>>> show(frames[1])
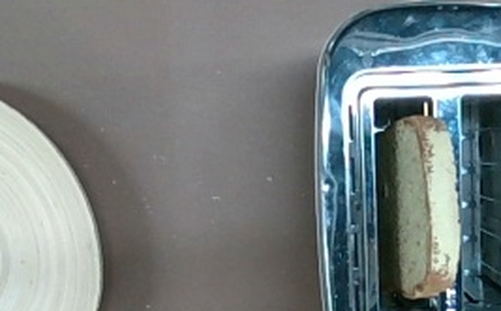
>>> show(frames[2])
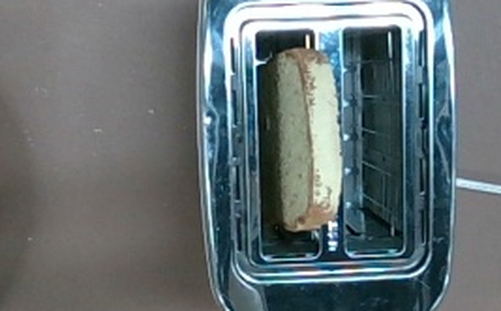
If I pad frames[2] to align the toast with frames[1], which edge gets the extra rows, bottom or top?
top

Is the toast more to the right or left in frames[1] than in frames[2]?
right

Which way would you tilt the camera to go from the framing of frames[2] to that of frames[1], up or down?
up

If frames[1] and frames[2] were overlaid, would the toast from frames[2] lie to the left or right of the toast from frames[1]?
left

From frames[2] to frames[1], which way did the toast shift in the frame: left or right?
right

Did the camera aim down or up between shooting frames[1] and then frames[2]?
down

